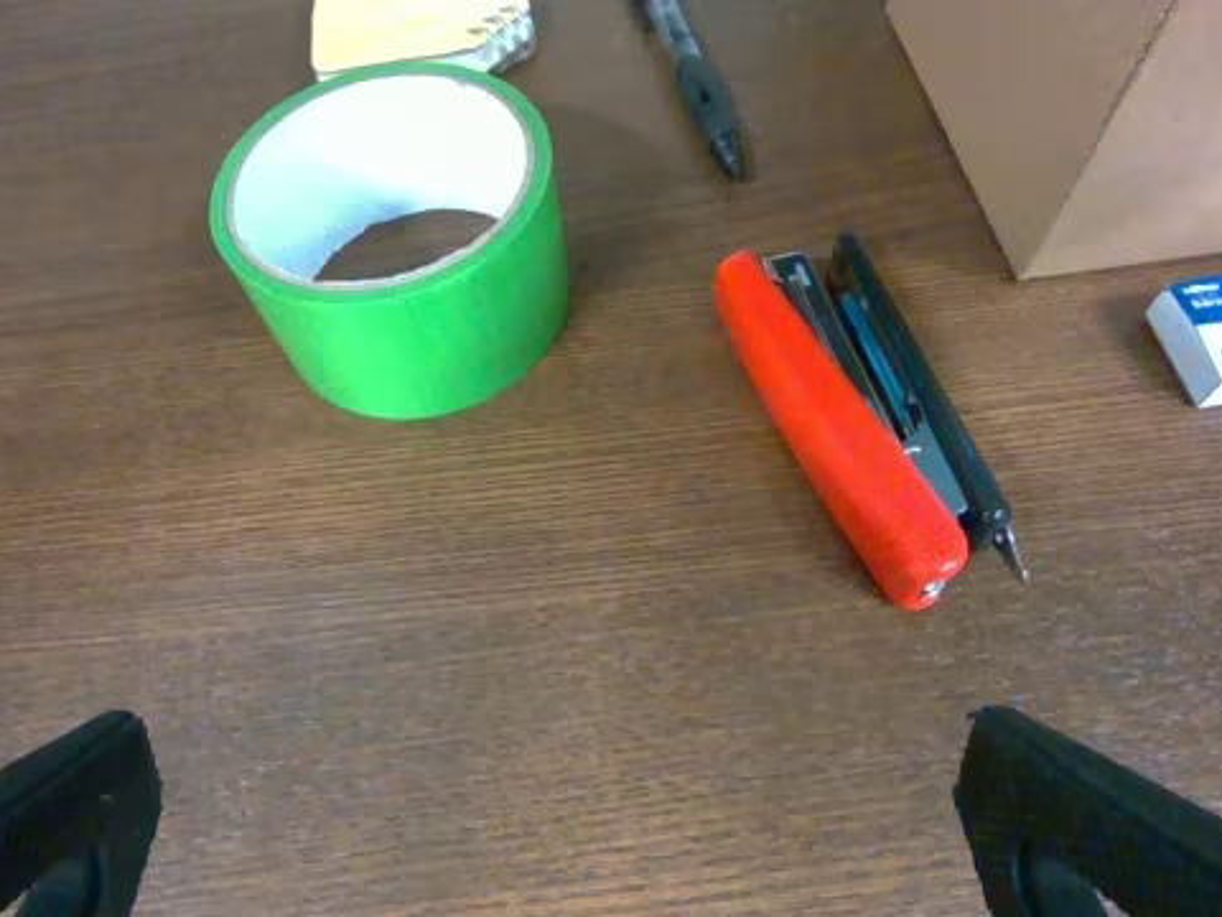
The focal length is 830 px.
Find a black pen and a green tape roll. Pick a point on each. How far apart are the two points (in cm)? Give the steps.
Black pen: pixel (701, 80), depth ~ 28.2 cm
Green tape roll: pixel (411, 138), depth ~ 24.6 cm
Offset across the image ~ 9.9 cm
Depth offset = 28.2 - 24.6 = 3.6 cm
Total distance = sqrt(offset across the image**2 + depth offset**2) = sqrt(9.9**2 + 3.6**2) = 10.5 cm
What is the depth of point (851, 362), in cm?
21.0
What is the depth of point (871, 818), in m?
0.172
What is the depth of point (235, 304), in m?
0.260
